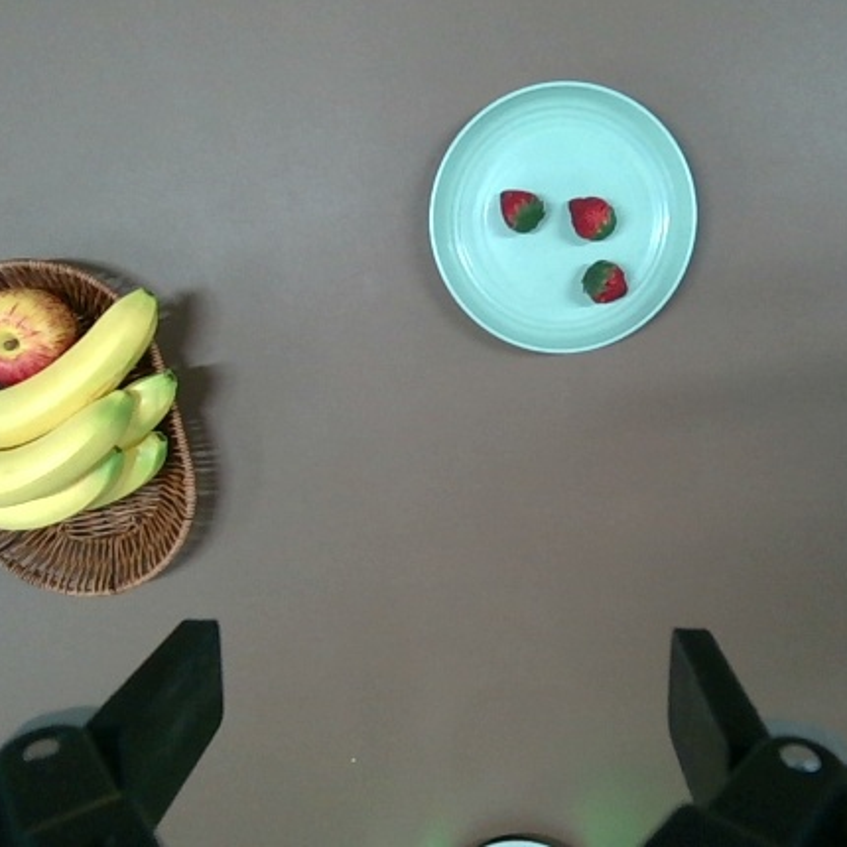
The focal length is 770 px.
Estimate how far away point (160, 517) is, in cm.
63.1
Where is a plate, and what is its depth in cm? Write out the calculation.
Location: (489, 286)
Edge pixels: (563, 81), (563, 353)
Span in the image = 353 - 81 = 272 px
Physical span: about 20.0 cm
Depth = focal length * physical span / span in the image = 770 * 20.0 / 272 = 56.6 cm
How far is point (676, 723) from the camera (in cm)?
14.3
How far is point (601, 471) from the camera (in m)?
0.63
